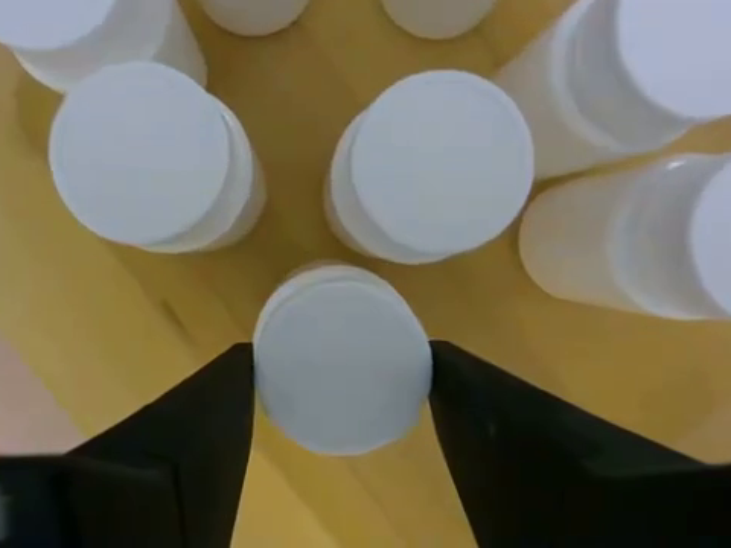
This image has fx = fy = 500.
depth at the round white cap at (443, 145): 94 millimeters.
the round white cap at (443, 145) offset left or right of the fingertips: 17 millimeters right.
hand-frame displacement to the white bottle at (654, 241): 65 millimeters right / 27 millimeters up / 4 millimeters forward.
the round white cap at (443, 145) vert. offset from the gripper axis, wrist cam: 47 millimeters up.
